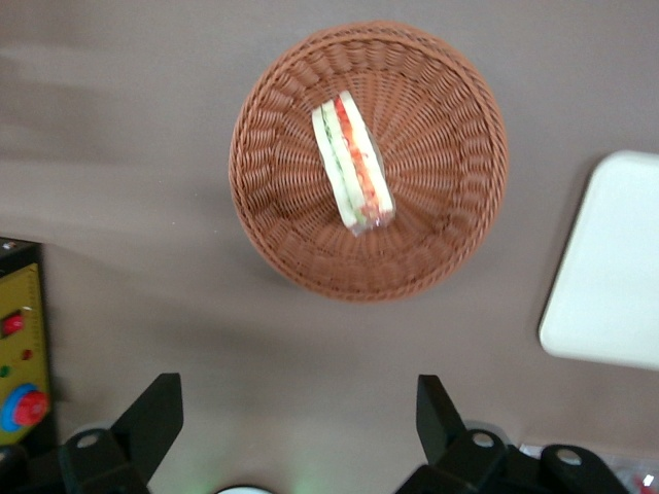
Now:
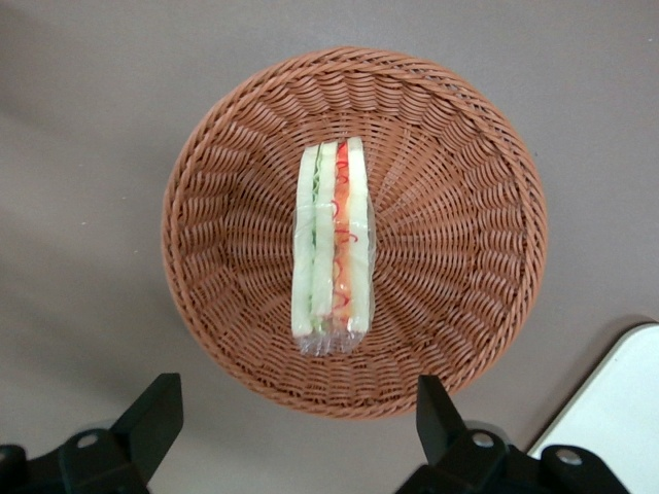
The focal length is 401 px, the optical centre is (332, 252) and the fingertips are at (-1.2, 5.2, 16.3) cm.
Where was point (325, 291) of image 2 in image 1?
[357, 192]
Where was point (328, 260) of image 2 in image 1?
[353, 174]
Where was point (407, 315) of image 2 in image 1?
[423, 210]
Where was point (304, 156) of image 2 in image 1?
[313, 117]
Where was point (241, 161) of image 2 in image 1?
[270, 137]
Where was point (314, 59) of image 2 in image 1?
[300, 47]
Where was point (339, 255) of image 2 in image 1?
[359, 169]
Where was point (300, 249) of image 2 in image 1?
[332, 174]
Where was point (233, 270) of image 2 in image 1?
[288, 219]
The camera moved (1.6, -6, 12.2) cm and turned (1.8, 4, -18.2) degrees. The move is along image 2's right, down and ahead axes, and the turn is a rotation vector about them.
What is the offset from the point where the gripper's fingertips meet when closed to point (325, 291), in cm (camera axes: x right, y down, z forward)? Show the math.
In image 1: (357, 192)
Lens distortion: small
Corrected for the turn = (357, 192) rotated by (-1.8, -4, 18.2) degrees = (345, 211)
Shift in y = 211 − 291 = -80 px
Pixels from centre = 211 − 252 = -41 px
Depth = (focal length × move down − pixels from centre × move ahead) / shift = (401 × (-6) − (-41) × 12.2) / (-80) = (-2406 − (-500.2)) / (-80) = -1905.8 / (-80) = 23.8 cm
Right of the camera = (x − centre x) × depth / focal length = (325 − 332) × 23.8 / 401 = -0.4 cm
Down from the camera = (y − centre y) × depth / focal length = (291 − 252) × 23.8 / 401 = 2.3 cm
From the fingertips = (right, down, depth) − fingertips = (-0.4, 2.3, 23.8) − (-1.2, 5.2, 16.3) = (0.8, -2.9, 7.5) cm
Between the fingers? no
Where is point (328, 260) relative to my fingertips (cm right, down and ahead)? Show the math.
In image 1: (353, 174)
Lens distortion: small
Corrected for the turn = (353, 174) rotated by (-1.8, -4, 18.2) degrees = (347, 193)
Shift in y = 193 − 260 = -67 px
Pixels from centre = 193 − 252 = -59 px
Depth = (focal length × move down − pixels from centre × move ahead) / shift = (401 × (-6) − (-59) × 12.2) / (-67) = (-2406 − (-719.8)) / (-67) = -1686.2 / (-67) = 25.2 cm
Right of the camera = (x − centre x) × depth / focal length = (328 − 332) × 25.2 / 401 = -0.3 cm
Down from the camera = (y − centre y) × depth / focal length = (260 − 252) × 25.2 / 401 = 0.5 cm
From the fingertips = (right, down, depth) − fingertips = (-0.3, 0.5, 25.2) − (-1.2, 5.2, 16.3) = (0.9, -4.7, 8.9) cm
Between the fingers? no
